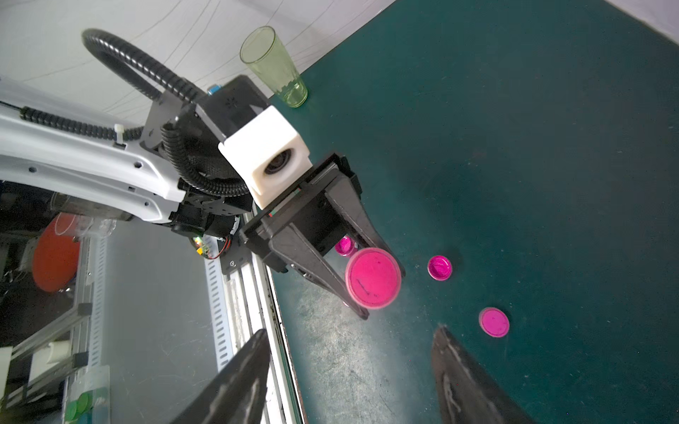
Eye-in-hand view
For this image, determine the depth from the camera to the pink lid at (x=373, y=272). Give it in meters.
0.138
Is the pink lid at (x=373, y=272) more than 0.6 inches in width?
Yes
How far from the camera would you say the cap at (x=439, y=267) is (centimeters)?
35.2
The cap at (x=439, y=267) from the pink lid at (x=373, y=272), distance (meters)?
0.251
